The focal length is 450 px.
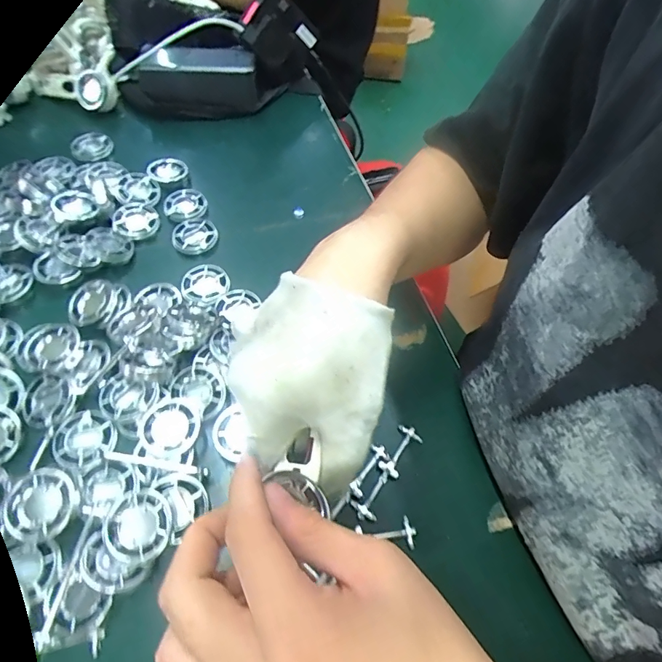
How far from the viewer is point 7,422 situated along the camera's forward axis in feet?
0.98

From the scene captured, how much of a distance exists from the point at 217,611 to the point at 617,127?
0.27 metres

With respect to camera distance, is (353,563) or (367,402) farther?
(367,402)

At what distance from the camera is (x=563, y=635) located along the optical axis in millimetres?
269

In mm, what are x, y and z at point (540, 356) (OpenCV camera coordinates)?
(109, 13, 233)

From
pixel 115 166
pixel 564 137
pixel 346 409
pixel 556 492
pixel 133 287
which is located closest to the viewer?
pixel 346 409

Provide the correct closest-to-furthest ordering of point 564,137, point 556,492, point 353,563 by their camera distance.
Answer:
point 353,563, point 556,492, point 564,137

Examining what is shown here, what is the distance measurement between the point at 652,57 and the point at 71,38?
2.209 feet

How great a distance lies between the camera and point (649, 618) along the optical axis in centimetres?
22.8

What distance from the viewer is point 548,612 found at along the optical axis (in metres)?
0.28

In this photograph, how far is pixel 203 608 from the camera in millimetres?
164

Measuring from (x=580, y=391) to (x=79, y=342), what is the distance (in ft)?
1.10

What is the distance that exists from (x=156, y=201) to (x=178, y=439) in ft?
0.82

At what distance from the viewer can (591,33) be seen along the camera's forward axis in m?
0.23

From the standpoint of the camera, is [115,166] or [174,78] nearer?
[115,166]

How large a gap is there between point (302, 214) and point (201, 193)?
0.335 ft

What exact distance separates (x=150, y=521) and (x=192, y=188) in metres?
0.32

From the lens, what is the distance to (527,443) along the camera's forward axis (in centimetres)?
25.3

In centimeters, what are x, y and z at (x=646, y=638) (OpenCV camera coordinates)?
(16.5, 16.0, 23.3)

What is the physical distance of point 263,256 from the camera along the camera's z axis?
437 millimetres

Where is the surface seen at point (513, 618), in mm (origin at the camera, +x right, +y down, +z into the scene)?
(112, 176, 273)

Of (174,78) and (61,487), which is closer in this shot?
(61,487)

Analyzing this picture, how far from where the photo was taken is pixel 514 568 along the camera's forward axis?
285 mm
